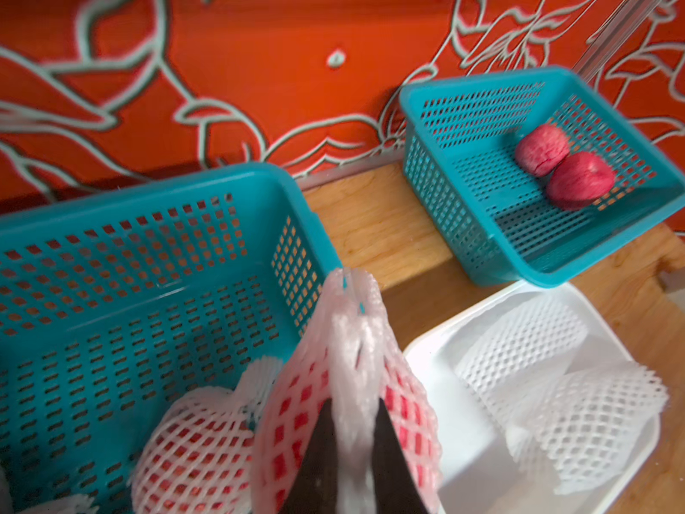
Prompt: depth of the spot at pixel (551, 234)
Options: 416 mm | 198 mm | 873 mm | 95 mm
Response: 416 mm

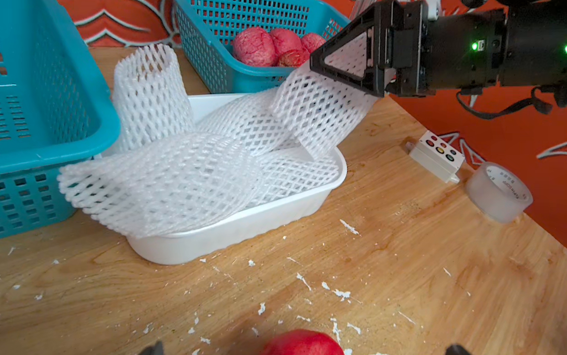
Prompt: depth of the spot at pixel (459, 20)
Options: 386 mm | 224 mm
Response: 224 mm

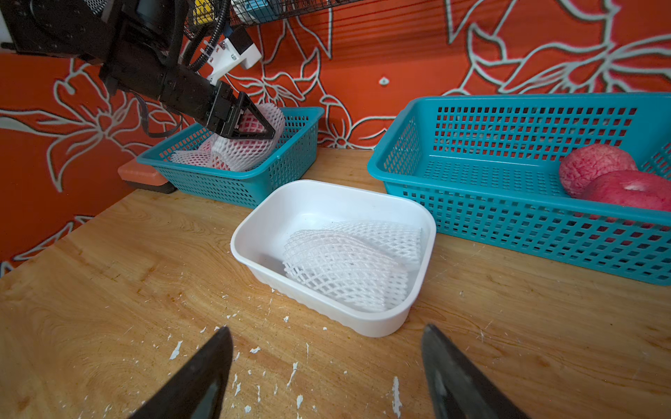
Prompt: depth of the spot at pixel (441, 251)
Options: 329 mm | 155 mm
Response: 329 mm

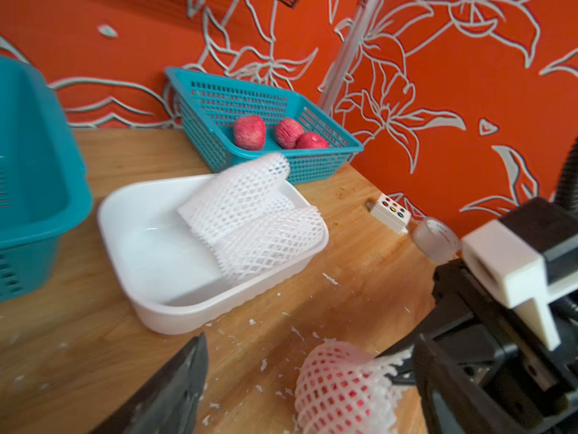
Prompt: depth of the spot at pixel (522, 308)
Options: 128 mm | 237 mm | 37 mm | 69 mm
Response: 128 mm

